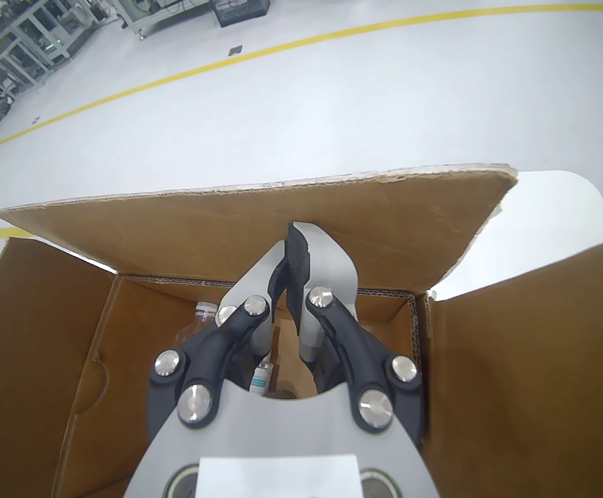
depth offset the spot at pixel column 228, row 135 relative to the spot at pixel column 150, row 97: -0.43 m
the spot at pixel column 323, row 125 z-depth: 1.32 m
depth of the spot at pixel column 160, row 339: 0.30 m
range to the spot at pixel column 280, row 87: 1.53 m
